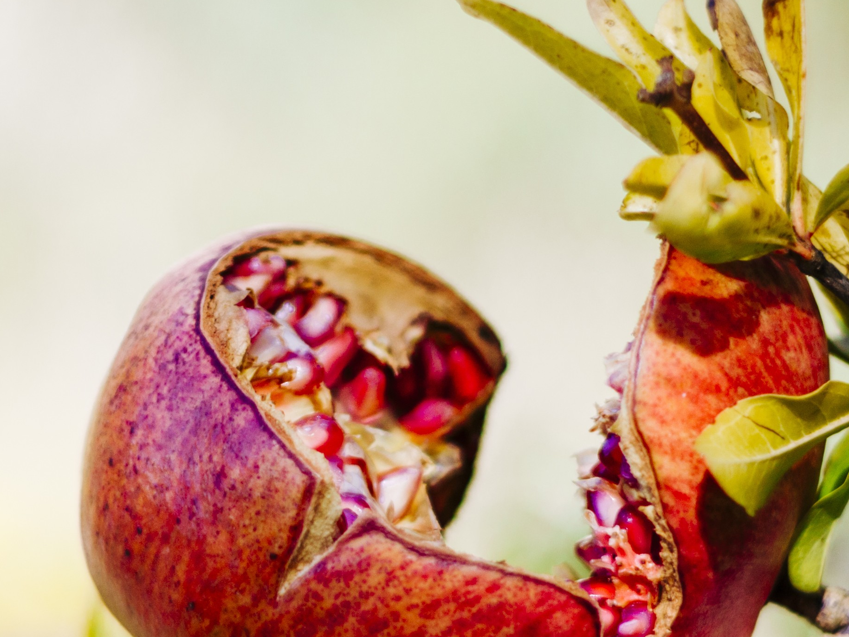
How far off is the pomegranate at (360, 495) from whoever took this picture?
~0.219m
